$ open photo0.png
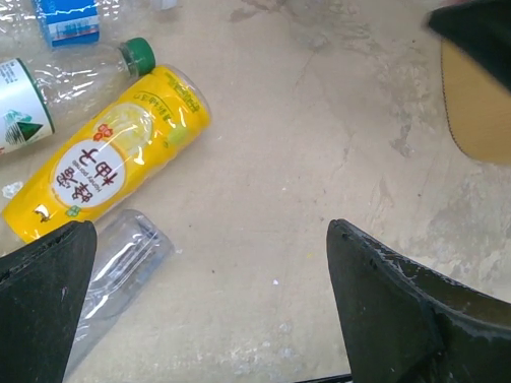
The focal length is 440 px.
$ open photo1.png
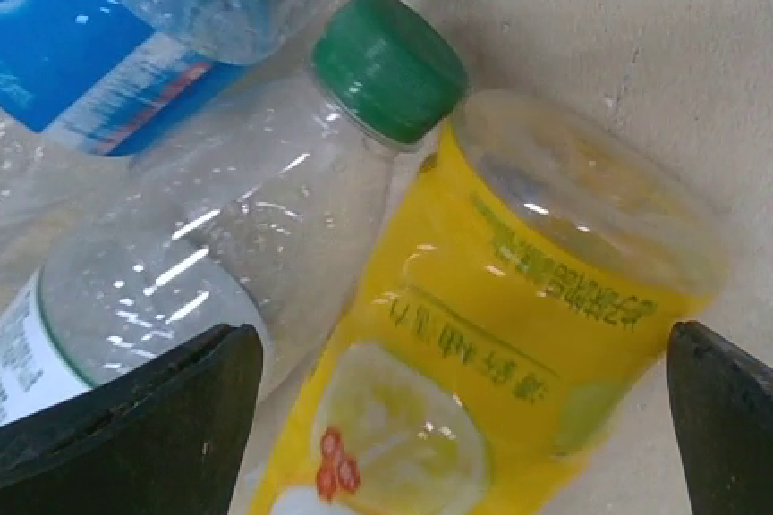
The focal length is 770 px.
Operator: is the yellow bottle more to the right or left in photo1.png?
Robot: Right.
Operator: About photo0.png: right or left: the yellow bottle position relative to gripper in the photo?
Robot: Left.
